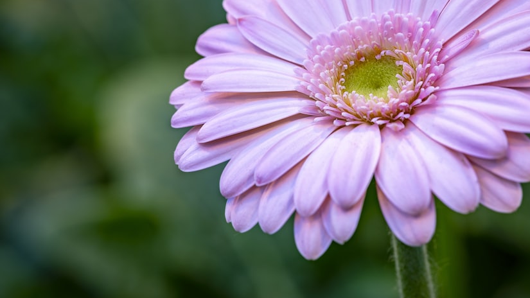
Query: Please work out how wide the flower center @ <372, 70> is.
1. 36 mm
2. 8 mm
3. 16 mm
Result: 1. 36 mm
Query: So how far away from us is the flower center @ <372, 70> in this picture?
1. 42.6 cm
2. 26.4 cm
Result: 2. 26.4 cm
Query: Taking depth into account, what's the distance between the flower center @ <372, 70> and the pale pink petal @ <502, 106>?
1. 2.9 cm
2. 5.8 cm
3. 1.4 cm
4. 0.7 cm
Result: 2. 5.8 cm
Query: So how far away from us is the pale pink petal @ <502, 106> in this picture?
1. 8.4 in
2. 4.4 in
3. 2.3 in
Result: 1. 8.4 in
